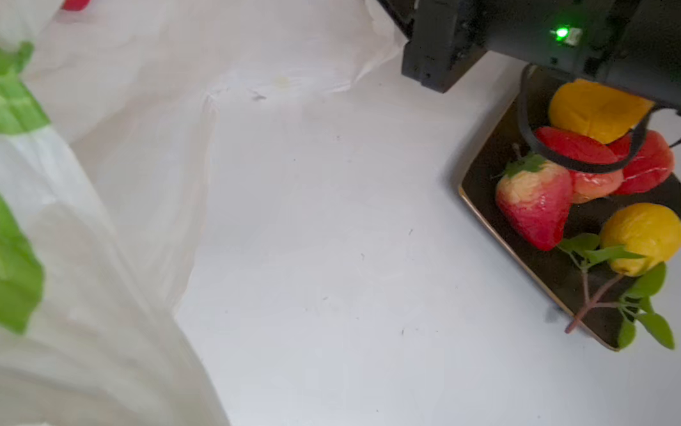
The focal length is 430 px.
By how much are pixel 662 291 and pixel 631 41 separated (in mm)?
388

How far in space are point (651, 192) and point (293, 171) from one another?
0.37 m

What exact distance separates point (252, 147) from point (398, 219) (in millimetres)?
140

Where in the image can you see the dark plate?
(483, 183)

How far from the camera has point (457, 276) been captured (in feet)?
1.33

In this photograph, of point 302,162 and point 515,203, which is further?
point 515,203

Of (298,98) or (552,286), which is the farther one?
(552,286)

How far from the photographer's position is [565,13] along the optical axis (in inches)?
8.20

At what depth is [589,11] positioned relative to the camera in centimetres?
20.4

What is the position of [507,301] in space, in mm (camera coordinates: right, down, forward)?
(140, 74, 423)

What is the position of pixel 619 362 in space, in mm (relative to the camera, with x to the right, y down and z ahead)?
(245, 129, 461)

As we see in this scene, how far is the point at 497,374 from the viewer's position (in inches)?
15.81

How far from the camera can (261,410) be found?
1.005 ft

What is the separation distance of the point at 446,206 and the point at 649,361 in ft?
0.79

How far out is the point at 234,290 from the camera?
316mm

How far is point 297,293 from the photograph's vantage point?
13.29 inches

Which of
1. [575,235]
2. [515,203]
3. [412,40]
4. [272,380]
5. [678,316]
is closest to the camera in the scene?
[412,40]

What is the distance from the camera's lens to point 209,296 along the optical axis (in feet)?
1.00
